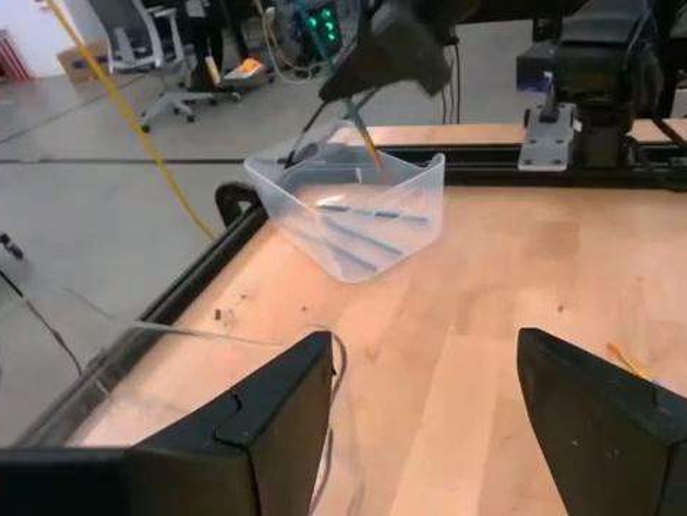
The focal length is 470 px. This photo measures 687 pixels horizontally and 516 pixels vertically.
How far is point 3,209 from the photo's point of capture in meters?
3.052

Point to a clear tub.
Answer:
(352, 215)

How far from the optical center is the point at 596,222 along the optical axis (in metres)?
0.423

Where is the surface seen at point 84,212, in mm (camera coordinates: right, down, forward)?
(-1474, -258, 2766)

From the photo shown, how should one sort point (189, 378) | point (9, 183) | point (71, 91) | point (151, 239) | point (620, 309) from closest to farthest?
point (620, 309) → point (189, 378) → point (151, 239) → point (9, 183) → point (71, 91)

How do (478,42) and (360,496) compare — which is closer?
(360,496)

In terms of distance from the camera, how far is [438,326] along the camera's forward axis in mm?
365

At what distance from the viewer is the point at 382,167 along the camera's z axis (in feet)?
1.772

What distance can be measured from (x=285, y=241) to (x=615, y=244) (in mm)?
326

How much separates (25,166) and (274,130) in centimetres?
198.8

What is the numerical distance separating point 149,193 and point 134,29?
1.436 metres

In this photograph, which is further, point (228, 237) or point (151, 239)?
point (151, 239)

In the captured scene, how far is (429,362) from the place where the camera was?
13.37 inches

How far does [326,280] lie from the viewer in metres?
0.447

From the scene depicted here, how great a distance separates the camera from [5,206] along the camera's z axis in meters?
3.092

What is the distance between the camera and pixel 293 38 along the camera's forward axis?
4.031 meters

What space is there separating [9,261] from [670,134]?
2.864 metres

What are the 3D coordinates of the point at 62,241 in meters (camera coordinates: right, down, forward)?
(-1.459, -0.085, 2.532)
